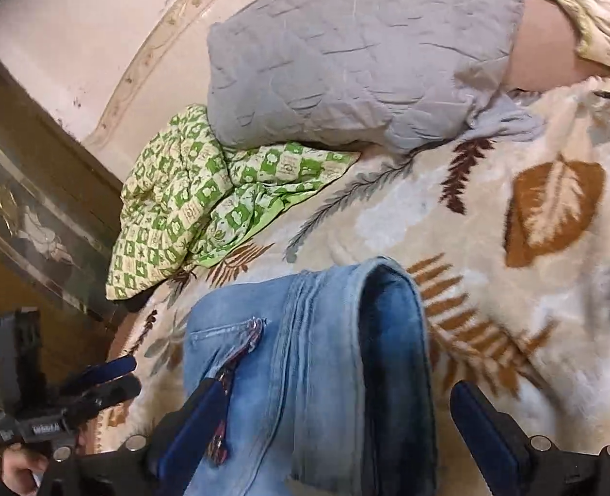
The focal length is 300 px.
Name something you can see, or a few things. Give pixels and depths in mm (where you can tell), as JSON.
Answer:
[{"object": "leaf-print blanket", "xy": [558, 264], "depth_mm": 163}, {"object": "folded jeans", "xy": [310, 405]}]

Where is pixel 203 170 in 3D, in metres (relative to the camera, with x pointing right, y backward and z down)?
(-0.193, -0.532, -0.152)

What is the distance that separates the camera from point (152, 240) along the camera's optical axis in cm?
60.2

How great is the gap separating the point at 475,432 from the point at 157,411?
41.6 centimetres

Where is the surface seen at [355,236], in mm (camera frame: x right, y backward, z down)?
(56, -331, -13)

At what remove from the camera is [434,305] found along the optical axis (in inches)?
8.66

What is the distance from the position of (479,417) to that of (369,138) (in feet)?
1.266

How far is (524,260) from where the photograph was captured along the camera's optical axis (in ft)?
0.610

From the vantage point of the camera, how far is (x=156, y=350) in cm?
46.5

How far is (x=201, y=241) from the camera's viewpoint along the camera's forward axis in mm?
557

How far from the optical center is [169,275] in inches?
23.86

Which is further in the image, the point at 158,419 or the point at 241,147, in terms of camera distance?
the point at 241,147

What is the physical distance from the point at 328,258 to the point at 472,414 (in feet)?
0.873

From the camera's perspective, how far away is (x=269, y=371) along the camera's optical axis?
0.181m

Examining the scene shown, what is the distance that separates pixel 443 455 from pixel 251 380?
5.39 inches

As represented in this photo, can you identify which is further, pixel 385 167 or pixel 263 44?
pixel 263 44

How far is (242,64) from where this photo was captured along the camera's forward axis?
0.473 meters

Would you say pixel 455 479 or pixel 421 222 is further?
pixel 421 222
